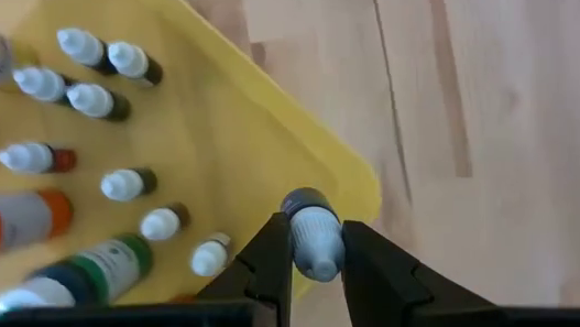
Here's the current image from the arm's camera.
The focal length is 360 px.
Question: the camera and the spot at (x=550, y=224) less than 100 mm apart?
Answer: no

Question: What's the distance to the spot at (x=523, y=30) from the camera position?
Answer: 236 mm

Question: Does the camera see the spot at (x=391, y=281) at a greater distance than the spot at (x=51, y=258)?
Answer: no

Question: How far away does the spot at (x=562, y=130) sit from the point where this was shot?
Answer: 236 mm

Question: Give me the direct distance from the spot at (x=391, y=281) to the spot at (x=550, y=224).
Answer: 231 mm

